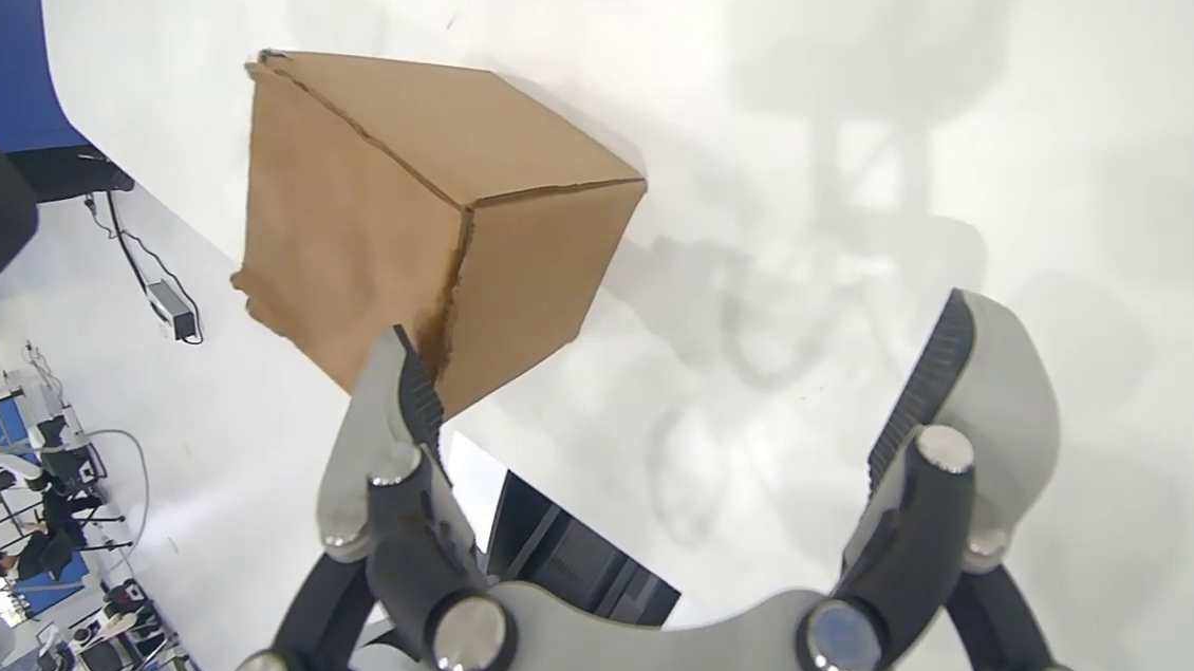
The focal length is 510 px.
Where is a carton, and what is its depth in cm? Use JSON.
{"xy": [424, 238], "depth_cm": 10.9}
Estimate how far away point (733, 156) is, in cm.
15.7
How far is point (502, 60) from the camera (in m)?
0.184
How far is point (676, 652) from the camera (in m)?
0.056
